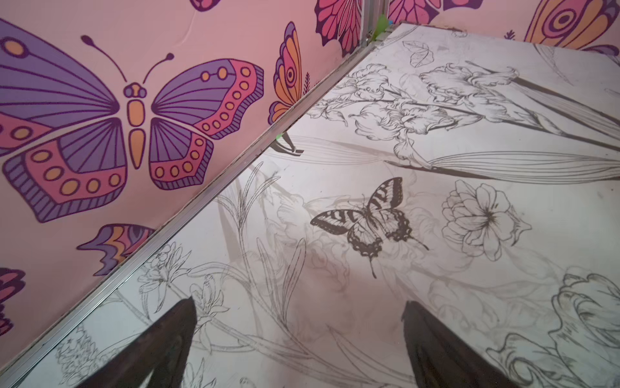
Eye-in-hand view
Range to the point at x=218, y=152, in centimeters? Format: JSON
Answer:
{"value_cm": 29.6}
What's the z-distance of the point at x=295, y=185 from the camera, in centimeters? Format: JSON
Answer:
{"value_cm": 22.2}
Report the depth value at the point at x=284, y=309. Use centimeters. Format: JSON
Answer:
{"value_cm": 16.3}
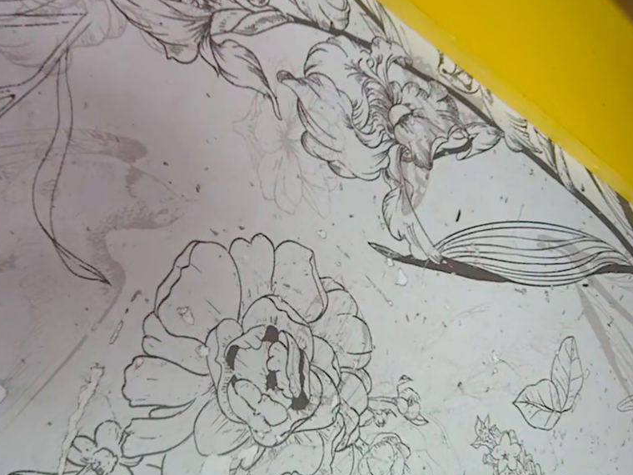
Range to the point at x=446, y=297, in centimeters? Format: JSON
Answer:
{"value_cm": 28.6}
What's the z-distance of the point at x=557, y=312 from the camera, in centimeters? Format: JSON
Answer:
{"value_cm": 33.5}
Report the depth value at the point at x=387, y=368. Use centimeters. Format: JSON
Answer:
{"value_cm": 25.7}
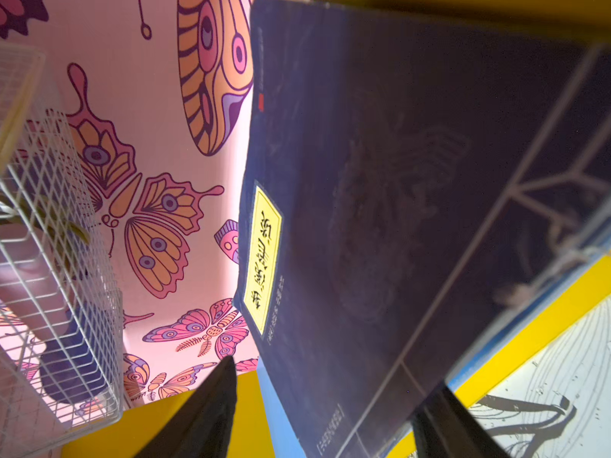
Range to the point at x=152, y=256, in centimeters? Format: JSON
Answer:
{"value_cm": 38.2}
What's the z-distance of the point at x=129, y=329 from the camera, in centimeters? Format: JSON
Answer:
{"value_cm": 46.8}
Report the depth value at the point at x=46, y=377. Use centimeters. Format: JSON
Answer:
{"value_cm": 19.0}
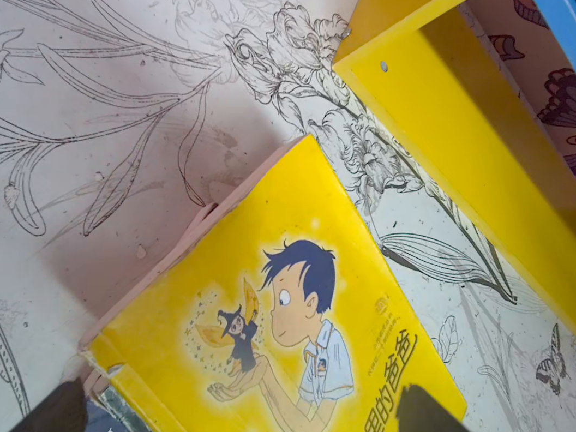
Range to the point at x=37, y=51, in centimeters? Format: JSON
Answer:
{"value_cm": 17.3}
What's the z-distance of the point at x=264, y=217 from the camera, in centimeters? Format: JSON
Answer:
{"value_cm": 18.2}
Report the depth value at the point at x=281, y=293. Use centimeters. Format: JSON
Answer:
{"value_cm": 18.9}
